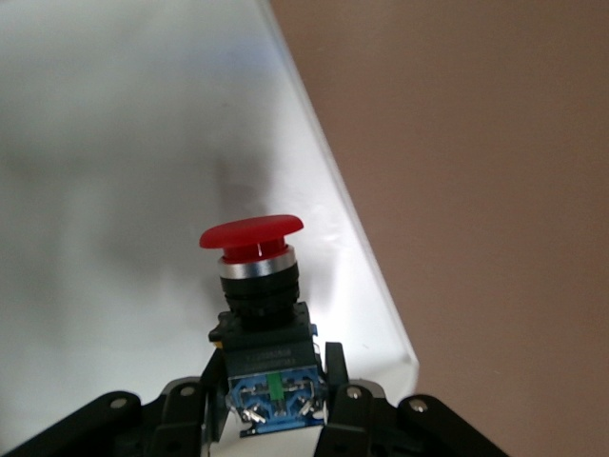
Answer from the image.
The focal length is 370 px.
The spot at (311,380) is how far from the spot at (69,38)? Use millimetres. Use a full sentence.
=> The actual distance between the spot at (69,38) and the spot at (311,380) is close to 197 mm.
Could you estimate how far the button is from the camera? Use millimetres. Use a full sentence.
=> From the viewpoint of this photo, the button is 133 mm away.
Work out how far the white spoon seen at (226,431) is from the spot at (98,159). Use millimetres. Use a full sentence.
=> I can't spot any white spoon.
